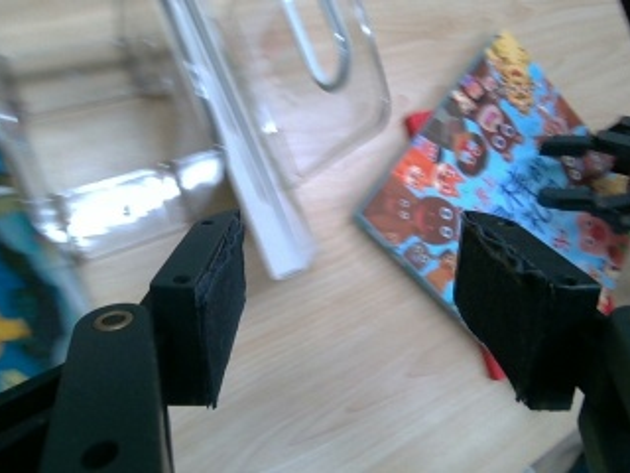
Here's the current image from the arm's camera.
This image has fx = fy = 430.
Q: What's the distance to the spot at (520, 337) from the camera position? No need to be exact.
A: 77 millimeters
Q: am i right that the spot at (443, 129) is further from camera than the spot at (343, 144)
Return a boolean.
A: True
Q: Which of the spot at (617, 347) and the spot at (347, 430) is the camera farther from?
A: The spot at (347, 430)
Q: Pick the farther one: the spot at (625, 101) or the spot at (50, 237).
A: The spot at (625, 101)
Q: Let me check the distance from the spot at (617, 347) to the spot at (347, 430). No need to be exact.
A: 292 millimeters
